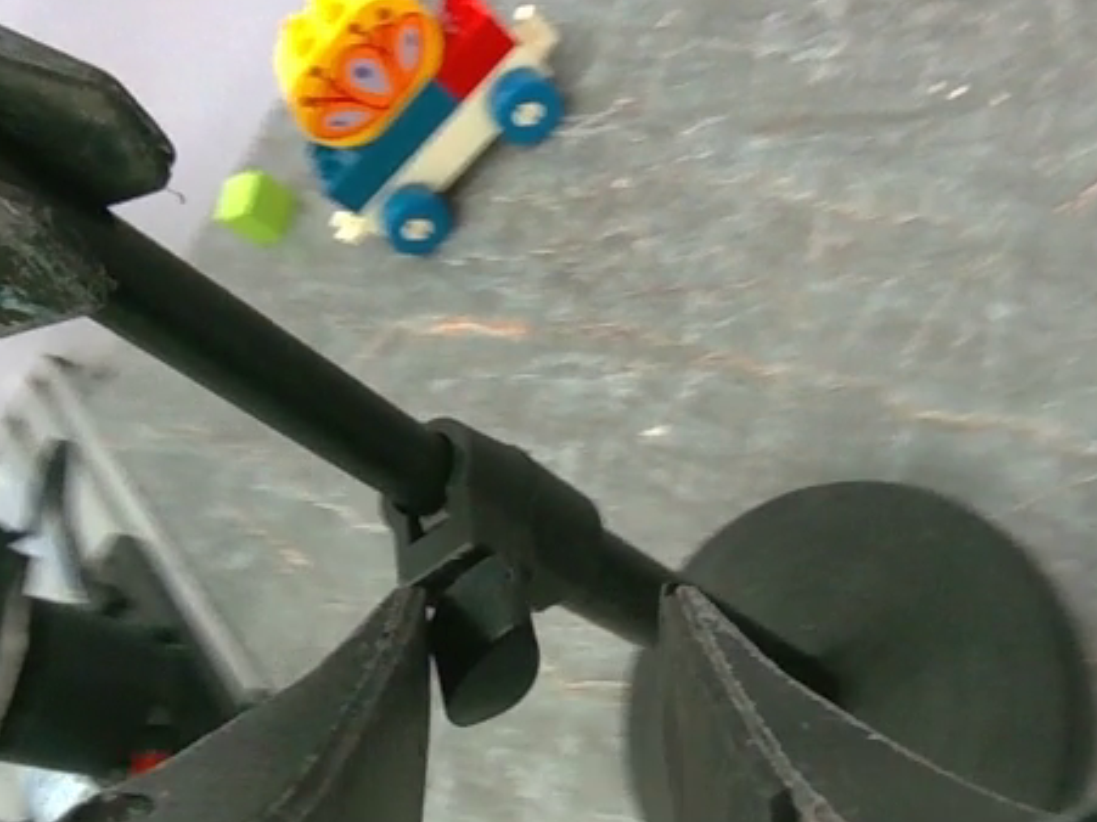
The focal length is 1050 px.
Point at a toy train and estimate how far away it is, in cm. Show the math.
Pixel: (409, 83)
Endpoints: (317, 177), (486, 5)
Size in pixels = sqrt((486 - 317)^2 + (177 - 5)^2) = 241 px
Physical size ≈ 9.3 cm
Depth = focal length * physical size / size in pixels = 1050 * 9.3 / 241 = 40.5 cm
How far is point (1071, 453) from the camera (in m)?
0.245
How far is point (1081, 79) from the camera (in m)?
0.279
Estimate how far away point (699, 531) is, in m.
0.303
